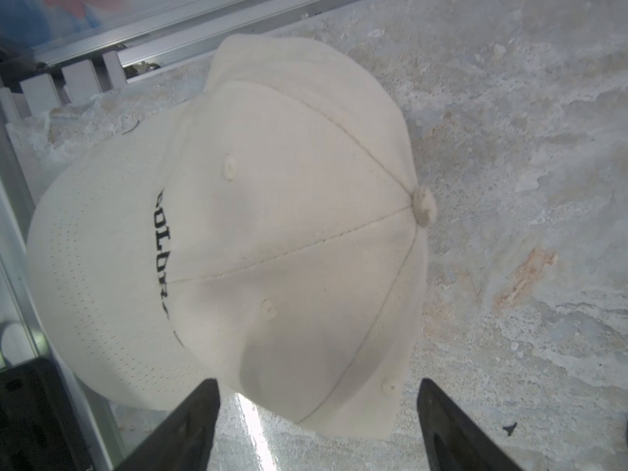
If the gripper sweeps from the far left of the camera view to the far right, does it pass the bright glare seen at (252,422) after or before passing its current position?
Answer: before
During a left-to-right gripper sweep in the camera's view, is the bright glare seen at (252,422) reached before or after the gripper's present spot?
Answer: before
